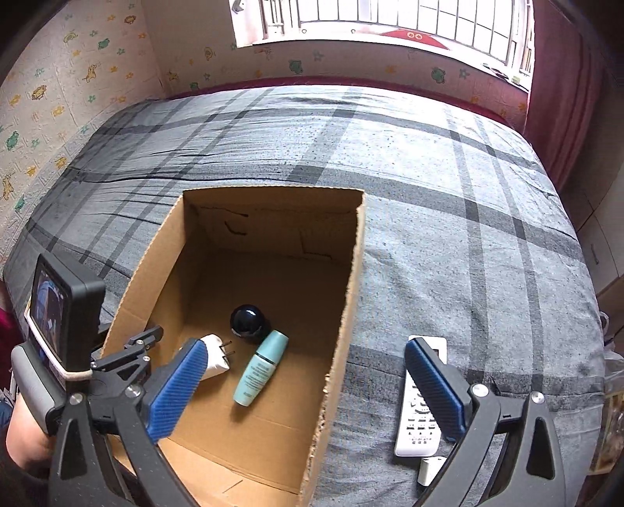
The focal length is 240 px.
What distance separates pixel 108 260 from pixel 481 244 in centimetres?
67.6

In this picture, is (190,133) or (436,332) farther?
(190,133)

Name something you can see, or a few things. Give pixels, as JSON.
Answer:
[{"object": "remote", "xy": [418, 399]}]

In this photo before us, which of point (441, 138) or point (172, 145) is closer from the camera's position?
point (441, 138)

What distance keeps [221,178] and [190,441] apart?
1.521 ft

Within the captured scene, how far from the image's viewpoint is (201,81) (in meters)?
1.044

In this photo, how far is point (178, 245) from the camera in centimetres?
25.4

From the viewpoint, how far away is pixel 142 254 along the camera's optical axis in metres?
0.360

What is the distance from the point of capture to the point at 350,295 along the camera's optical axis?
155mm

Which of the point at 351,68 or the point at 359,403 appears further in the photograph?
the point at 351,68

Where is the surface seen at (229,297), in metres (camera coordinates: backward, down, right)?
(-0.298, 0.034, -0.102)

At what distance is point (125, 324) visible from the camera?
18.9 cm

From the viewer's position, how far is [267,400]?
9.02 inches

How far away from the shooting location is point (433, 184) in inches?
15.10

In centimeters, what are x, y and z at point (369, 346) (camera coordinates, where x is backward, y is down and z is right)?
(-24.9, 8.3, 6.7)

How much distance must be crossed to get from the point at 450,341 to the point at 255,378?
8.81 inches

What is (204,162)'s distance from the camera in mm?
499

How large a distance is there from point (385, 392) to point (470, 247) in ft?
0.821
